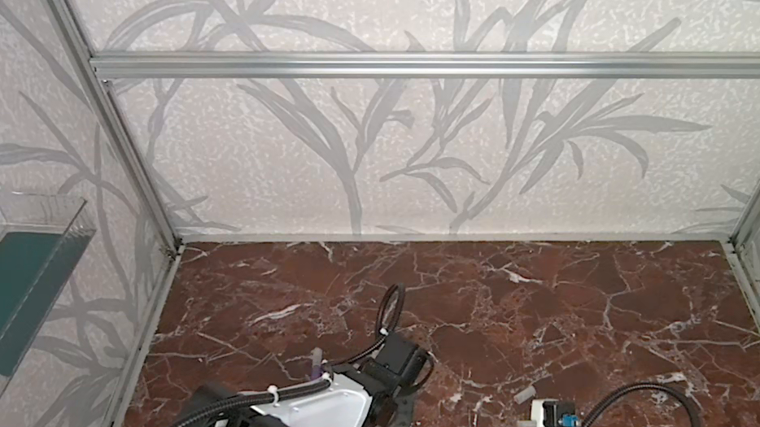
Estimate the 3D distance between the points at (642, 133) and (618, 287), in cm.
29.1
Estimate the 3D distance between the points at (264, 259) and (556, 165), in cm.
60.6
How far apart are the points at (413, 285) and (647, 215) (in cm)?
51.3
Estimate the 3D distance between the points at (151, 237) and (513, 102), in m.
0.764
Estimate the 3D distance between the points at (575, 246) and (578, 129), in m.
0.245
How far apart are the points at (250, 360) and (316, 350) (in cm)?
11.8
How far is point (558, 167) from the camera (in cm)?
115.6
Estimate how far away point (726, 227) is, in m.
1.273
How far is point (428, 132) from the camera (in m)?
1.094
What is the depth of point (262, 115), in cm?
105.6
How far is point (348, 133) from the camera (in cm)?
109.4
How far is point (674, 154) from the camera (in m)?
1.136
